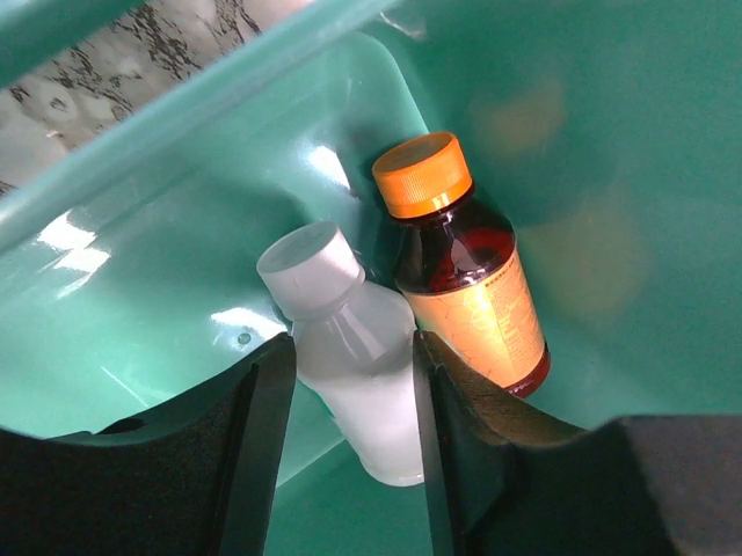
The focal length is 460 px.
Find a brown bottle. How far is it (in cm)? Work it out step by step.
Pixel: (459, 277)
Edge pixels: (399, 288), (516, 254)
Size in pixels = √((516 − 399)² + (288 − 254)²) = 122 px
True size ≈ 3.9 cm
Depth = focal length × true size ÷ size in pixels = 460 × 3.9 ÷ 122 = 14.7 cm
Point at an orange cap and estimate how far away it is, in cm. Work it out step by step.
Pixel: (421, 176)
Edge pixels: (381, 192), (464, 158)
Size in pixels = √((464 − 381)² + (192 − 158)²) = 90 px
True size ≈ 2.7 cm
Depth = focal length × true size ÷ size in pixels = 460 × 2.7 ÷ 90 = 13.8 cm
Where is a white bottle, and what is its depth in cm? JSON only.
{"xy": [354, 324], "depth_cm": 14.0}
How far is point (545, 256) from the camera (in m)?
0.15
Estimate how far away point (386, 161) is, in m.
0.15
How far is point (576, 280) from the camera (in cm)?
14.0
